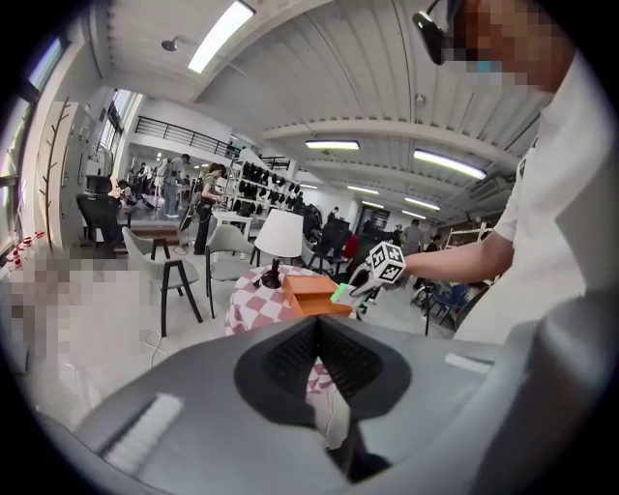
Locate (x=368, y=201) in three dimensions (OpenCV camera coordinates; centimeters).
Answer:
(195.6, -150.6, 470.9)

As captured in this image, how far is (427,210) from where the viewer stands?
409.1 cm

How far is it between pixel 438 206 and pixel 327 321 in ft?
17.97

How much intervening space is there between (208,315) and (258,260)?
71.7cm

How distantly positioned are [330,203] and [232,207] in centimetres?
313.9

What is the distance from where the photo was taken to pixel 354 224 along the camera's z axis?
15.223ft

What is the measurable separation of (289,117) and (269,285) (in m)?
3.22

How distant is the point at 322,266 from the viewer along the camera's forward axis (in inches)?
75.07

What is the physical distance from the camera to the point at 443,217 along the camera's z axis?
12.816 feet

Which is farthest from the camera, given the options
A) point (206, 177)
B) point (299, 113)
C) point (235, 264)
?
point (299, 113)

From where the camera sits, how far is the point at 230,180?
9.657ft

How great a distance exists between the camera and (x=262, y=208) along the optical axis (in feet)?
11.48

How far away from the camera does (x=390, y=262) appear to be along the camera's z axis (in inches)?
12.92

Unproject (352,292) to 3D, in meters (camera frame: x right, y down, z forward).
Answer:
(0.128, 0.148, 0.438)

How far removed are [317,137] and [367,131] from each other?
1251mm

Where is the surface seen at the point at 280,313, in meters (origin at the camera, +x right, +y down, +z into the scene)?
(-0.119, 0.264, 0.528)

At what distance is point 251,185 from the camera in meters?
3.05

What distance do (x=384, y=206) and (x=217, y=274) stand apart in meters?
4.92

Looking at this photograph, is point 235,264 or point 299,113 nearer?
point 235,264

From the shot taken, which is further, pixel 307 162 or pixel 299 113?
pixel 307 162

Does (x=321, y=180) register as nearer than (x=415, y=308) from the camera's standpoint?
No

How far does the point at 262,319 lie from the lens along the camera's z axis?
472 millimetres

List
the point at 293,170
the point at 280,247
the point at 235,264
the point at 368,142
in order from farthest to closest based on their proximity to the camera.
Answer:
the point at 293,170
the point at 368,142
the point at 235,264
the point at 280,247
